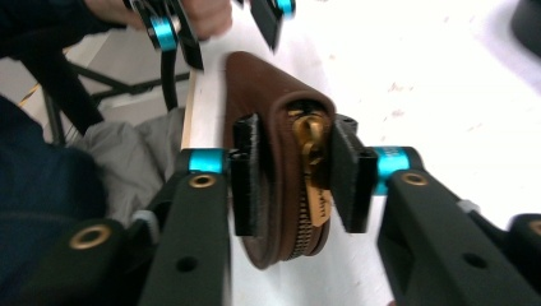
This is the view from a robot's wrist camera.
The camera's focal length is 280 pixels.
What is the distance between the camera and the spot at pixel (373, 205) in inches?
Roughly 6.3 inches.
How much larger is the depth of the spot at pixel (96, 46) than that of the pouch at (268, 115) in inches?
Roughly 81.1 inches.
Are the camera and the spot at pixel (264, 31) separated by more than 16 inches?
Nope.
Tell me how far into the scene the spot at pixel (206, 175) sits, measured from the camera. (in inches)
Roughly 3.0 inches.
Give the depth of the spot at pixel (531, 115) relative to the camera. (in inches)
Roughly 7.0 inches.
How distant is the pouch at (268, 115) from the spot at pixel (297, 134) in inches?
Roughly 0.5 inches.
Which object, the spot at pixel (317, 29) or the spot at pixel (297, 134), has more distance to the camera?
The spot at pixel (317, 29).
